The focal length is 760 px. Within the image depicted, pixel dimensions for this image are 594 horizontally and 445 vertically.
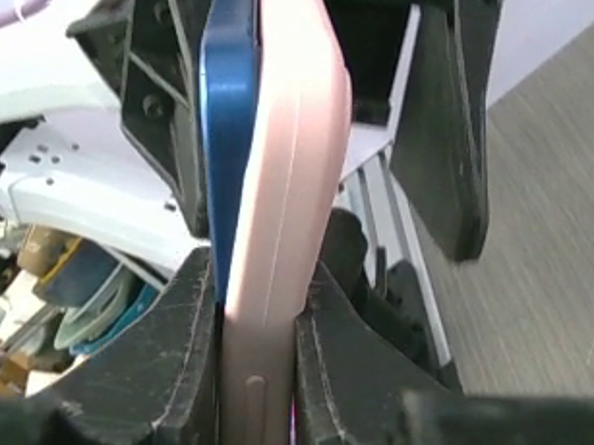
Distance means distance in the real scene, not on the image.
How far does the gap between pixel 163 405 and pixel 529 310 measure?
46.9 cm

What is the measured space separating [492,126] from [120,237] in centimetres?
36.1

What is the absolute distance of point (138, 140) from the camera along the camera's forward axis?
224 mm

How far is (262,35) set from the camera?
0.11 meters

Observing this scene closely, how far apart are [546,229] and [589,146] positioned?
7.8 centimetres

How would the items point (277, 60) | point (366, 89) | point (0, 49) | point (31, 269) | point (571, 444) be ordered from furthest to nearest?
point (31, 269), point (0, 49), point (366, 89), point (277, 60), point (571, 444)

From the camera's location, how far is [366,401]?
7.8cm

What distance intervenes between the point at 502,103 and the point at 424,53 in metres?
0.51

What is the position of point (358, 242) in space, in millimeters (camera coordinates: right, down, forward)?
(41, 13, 513)

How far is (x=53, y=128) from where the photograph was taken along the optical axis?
1.725 ft

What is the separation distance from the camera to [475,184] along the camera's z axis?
0.635 ft

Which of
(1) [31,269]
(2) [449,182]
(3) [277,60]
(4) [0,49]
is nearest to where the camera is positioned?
(3) [277,60]

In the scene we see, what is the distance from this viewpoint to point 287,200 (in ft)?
0.32

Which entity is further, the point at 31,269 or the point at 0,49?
the point at 31,269

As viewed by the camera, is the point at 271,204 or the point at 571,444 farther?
the point at 271,204

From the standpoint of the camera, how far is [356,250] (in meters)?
0.51

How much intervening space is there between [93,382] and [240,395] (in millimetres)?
35

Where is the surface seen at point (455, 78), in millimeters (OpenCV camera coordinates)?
(43, -40, 207)

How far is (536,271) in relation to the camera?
0.53 m

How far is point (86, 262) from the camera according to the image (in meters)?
0.89

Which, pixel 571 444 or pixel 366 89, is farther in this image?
pixel 366 89

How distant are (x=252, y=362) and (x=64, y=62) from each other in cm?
32.1

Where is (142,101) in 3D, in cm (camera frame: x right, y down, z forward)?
(-4.8, -3.8, 23.4)
